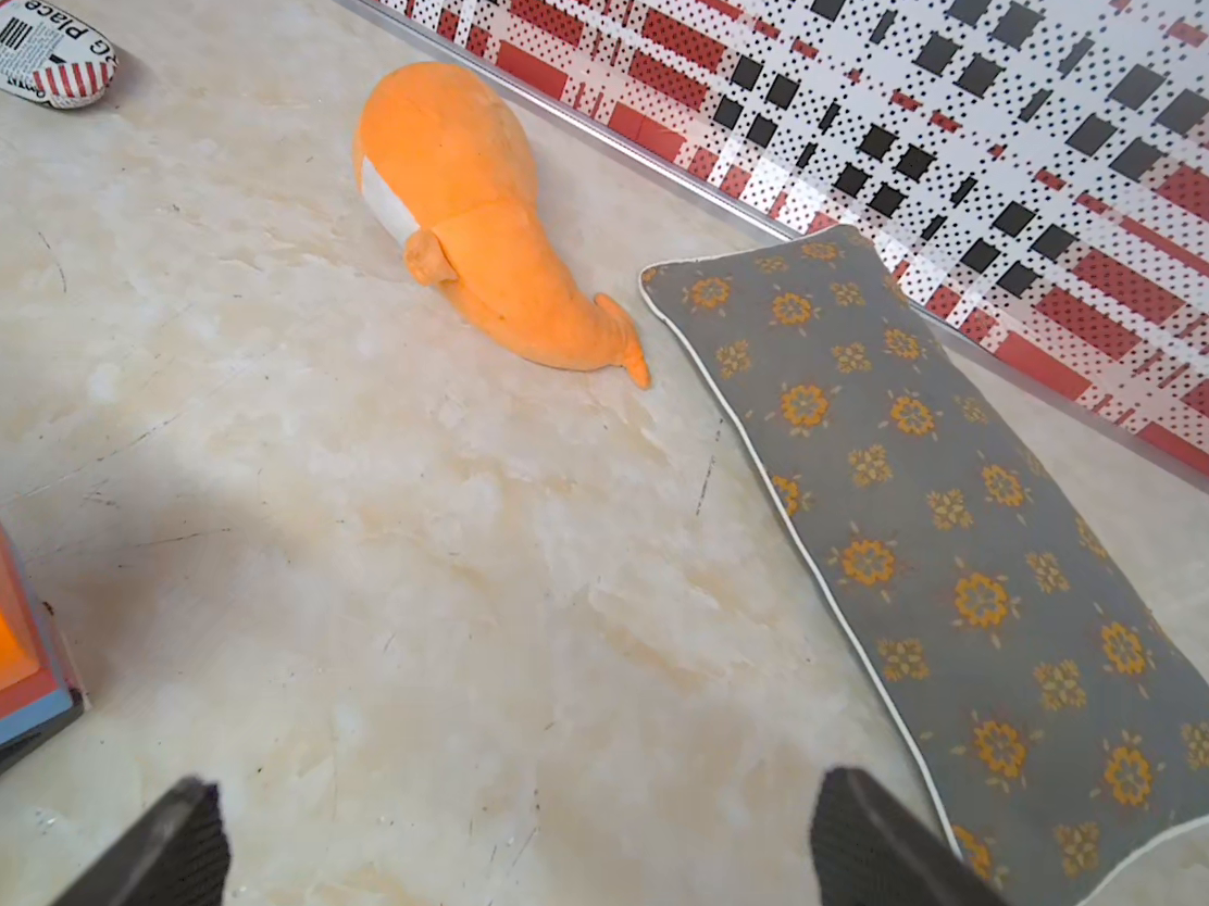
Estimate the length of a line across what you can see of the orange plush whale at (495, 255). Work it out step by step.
Physical size ≈ 18.5 cm
Edge pixels: (392, 74), (559, 367)
Apparent size = √((559 - 392)² + (367 - 74)²) = 337 px
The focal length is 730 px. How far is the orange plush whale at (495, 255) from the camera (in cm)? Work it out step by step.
Distance from the camera = focal length × physical size / apparent size = 730 × 18.5 / 337 = 40.1 cm
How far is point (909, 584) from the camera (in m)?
0.365
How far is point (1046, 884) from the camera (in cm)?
31.5
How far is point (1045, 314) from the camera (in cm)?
55.1
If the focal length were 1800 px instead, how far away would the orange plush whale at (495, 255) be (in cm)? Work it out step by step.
Distance from the camera = focal length × physical size / apparent size = 1800 × 18.5 / 337 = 98.8 cm
